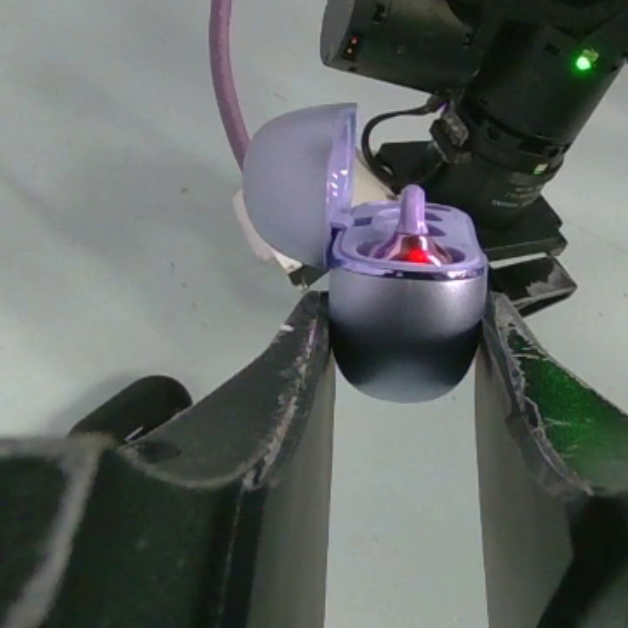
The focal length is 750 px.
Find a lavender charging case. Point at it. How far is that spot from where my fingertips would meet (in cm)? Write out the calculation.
Where the fingertips would meet: at (414, 310), depth: about 14.9 cm
Lavender charging case: at (404, 305), depth: about 12.0 cm
Ahead = object depth - fingertip depth = 12.0 - 14.9 = -2.9 cm
Right of the fingertips: about -0.1 cm
Down from the fingertips: about -0.5 cm
Distance = sqrt(ahead^2 + right^2 + down^2) = sqrt((-2.9)^2 + (-0.1)^2 + (-0.5)^2) = 2.9 cm
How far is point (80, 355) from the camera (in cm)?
41.3
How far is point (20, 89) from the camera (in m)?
0.52
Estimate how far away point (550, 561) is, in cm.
5.9
